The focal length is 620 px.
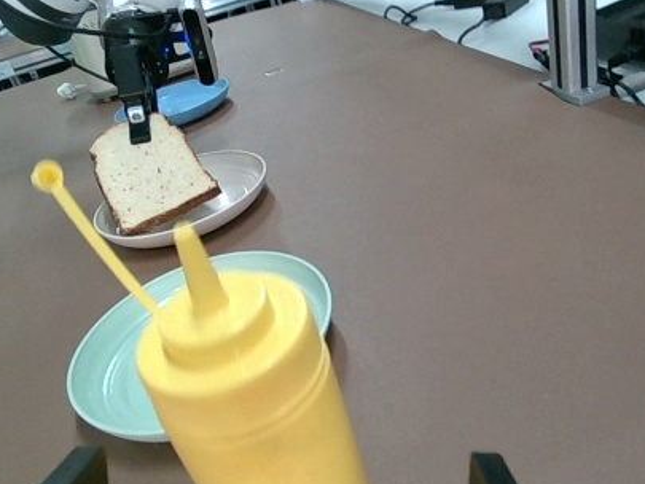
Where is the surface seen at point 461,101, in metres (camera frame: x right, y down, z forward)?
(0.177, -0.180, 0.781)

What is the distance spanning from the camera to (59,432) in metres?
0.434

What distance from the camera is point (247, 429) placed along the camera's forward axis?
0.193m

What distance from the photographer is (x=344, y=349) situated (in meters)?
0.433

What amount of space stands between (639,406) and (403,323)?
16.2 centimetres

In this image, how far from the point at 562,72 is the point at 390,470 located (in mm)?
549

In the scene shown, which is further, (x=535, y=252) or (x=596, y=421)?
(x=535, y=252)

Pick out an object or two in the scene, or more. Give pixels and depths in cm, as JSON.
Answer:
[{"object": "yellow bottle", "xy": [268, 464], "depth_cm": 20.4}]

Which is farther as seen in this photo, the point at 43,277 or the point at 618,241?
the point at 43,277

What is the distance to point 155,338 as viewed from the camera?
205mm

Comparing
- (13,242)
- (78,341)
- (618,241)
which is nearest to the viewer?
(618,241)

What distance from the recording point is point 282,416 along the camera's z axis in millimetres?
198

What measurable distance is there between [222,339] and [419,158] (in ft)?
1.686

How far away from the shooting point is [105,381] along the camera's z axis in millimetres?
454

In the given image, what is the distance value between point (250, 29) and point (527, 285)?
4.138ft

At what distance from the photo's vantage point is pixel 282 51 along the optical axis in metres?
1.246

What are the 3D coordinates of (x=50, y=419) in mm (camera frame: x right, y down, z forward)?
(-197, 129, 449)

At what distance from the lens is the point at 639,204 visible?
0.496 metres
